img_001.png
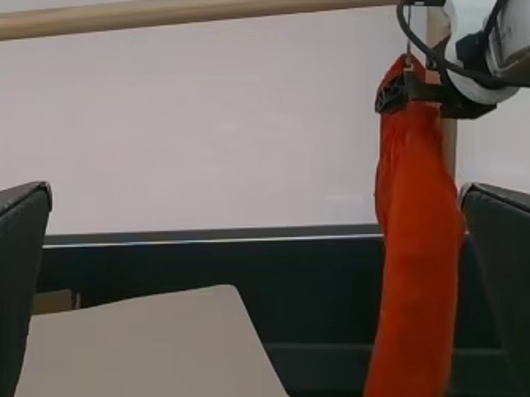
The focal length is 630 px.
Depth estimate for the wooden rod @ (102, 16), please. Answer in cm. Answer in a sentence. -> The distance from the camera to the wooden rod @ (102, 16) is 60 cm.
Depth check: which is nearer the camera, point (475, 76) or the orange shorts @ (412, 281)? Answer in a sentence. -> Of point (475, 76) and the orange shorts @ (412, 281), nearest the camera position is point (475, 76).
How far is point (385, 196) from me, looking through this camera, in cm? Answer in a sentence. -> Point (385, 196) lies at roughly 66 cm from the camera.
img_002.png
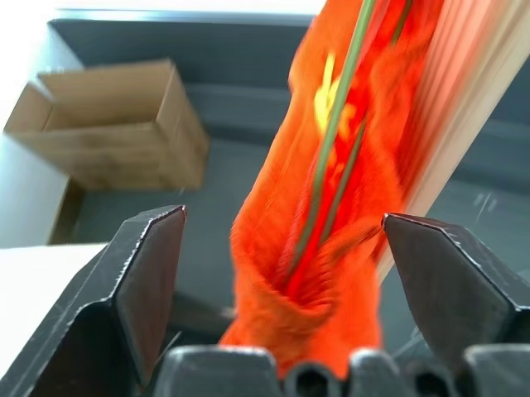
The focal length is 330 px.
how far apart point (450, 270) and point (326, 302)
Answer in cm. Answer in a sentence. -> From point (450, 270) to point (326, 302) it is 4 cm.
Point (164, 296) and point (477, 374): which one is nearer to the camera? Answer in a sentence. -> Comparing point (164, 296) with point (477, 374), the nearer to the camera is point (477, 374).
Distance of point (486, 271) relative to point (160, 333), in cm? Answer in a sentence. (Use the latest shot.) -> The actual distance between point (160, 333) and point (486, 271) is close to 7 cm.
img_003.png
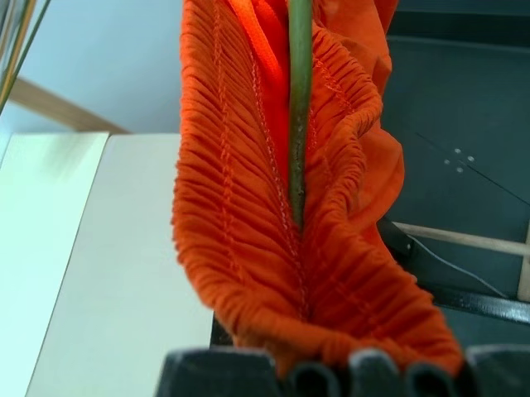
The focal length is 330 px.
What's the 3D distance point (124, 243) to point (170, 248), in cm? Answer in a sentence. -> Measured point to point, point (124, 243) and point (170, 248) are 10 cm apart.
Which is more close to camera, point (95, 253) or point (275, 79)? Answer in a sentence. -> Comparing how far point (95, 253) and point (275, 79) are from the camera, the nearer is point (275, 79).
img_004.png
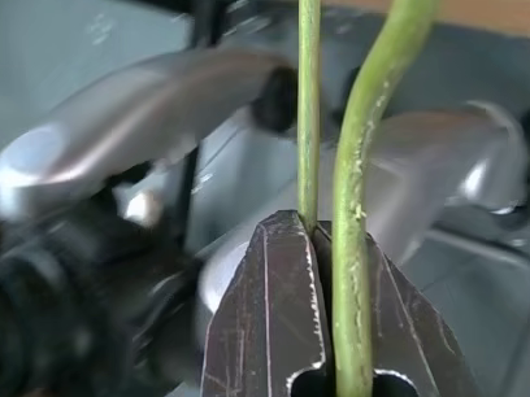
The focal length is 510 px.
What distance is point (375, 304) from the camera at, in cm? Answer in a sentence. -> The distance between the lens and point (375, 304) is 7 cm.
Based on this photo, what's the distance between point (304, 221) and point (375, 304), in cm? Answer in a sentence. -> Point (375, 304) lies at a distance from point (304, 221) of about 2 cm.
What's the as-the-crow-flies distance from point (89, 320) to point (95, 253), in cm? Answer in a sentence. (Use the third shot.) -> From point (89, 320) to point (95, 253) it is 10 cm.
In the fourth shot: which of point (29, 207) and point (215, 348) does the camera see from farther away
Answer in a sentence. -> In terms of distance to the camera, between point (29, 207) and point (215, 348) the larger belongs to point (29, 207).
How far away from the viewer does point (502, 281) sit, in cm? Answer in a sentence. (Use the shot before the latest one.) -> The camera sees point (502, 281) at a depth of 83 cm.
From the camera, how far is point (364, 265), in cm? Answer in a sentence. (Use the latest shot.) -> The z-distance from the camera to point (364, 265) is 6 cm.
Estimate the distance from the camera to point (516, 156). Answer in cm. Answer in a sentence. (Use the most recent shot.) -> The depth at point (516, 156) is 48 cm.
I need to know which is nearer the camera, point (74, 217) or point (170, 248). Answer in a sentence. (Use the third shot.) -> Of point (74, 217) and point (170, 248), the camera is closer to point (170, 248).
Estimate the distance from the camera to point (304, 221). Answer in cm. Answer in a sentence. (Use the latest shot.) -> Along the camera's viewing axis, point (304, 221) is 8 cm out.
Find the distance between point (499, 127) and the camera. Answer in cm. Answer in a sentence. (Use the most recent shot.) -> Along the camera's viewing axis, point (499, 127) is 47 cm out.
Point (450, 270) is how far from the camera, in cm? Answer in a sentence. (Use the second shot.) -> Point (450, 270) is at a depth of 7 cm.
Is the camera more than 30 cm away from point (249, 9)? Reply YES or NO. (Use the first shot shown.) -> YES.
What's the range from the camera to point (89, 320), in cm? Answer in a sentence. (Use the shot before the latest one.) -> Point (89, 320) sits 45 cm from the camera.
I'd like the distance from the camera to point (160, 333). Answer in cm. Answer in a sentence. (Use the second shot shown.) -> The picture puts point (160, 333) at a depth of 8 cm.
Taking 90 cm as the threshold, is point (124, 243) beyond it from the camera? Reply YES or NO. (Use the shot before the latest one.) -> NO.
